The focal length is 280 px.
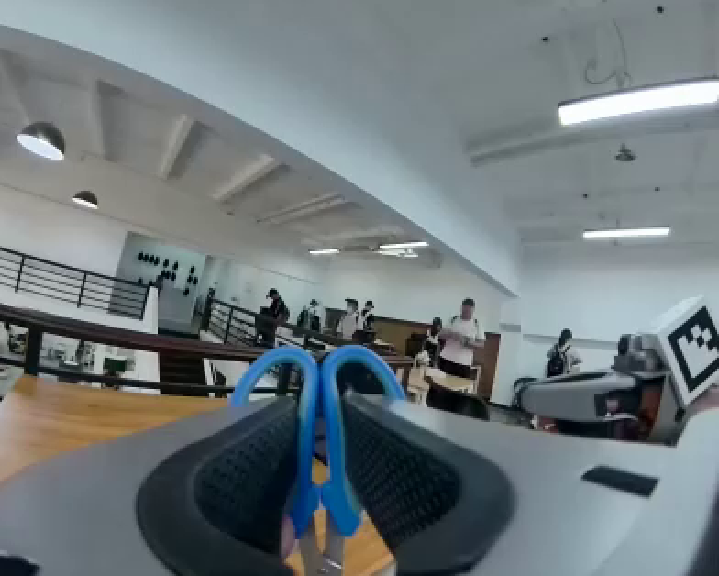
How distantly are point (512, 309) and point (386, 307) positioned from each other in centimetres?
287.0

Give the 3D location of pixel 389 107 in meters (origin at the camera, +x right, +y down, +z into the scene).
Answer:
(0.319, -1.654, 2.263)

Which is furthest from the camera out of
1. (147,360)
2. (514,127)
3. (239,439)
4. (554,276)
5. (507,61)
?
(554,276)

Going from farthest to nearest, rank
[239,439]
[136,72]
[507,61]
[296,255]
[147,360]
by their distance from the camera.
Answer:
[296,255]
[147,360]
[507,61]
[136,72]
[239,439]

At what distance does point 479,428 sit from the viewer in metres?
0.08

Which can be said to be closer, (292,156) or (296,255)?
(292,156)

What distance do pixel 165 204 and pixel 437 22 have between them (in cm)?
590.1

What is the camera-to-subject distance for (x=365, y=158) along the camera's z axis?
2005 mm

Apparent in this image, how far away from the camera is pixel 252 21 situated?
120.5 cm

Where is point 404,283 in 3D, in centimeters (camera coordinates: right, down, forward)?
(109.3, -10.7, 674.1)

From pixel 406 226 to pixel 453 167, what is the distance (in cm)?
128.3

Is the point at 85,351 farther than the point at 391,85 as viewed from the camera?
Yes

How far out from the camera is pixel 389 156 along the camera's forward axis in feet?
7.37

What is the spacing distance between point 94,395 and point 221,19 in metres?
2.05

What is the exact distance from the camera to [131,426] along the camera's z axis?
0.67m

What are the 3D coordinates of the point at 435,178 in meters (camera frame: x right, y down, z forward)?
(0.848, -1.171, 2.862)

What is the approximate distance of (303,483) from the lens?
10.8cm

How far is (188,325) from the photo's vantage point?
5.99 m

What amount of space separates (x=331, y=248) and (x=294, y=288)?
1349mm

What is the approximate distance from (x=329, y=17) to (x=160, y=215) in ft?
17.57

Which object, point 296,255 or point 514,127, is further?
point 296,255

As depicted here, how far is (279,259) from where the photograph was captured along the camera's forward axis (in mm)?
6581

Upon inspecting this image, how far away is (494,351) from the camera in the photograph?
5.93 meters
